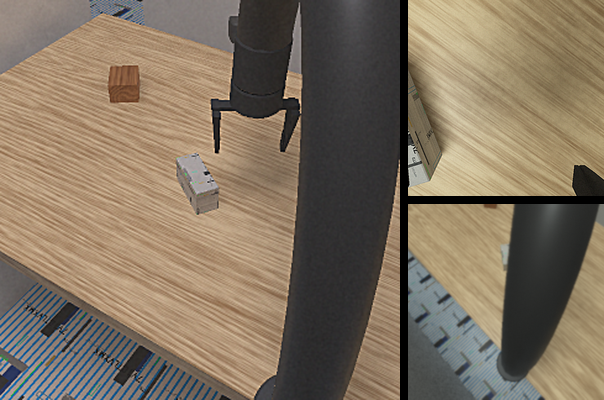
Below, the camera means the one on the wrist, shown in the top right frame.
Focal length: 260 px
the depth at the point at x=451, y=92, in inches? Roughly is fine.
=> approx. 8 in
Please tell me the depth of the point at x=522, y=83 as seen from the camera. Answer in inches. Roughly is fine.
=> approx. 8 in
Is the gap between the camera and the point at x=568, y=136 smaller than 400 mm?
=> yes
